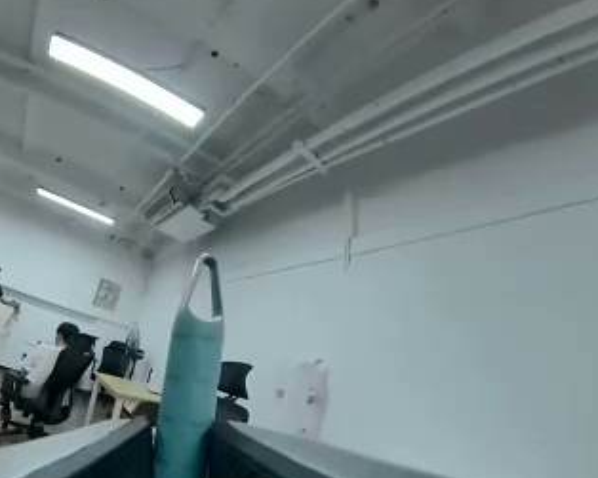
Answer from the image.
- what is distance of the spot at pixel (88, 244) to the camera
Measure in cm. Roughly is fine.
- 413 centimeters
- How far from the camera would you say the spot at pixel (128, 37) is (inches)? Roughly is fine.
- 76 inches
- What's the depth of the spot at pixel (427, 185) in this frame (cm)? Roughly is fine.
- 201 centimeters
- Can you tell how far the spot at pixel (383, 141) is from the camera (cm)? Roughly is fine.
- 195 centimeters
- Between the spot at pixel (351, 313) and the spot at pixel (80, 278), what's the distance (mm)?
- 4445 millimeters
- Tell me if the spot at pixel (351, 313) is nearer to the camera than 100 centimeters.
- No
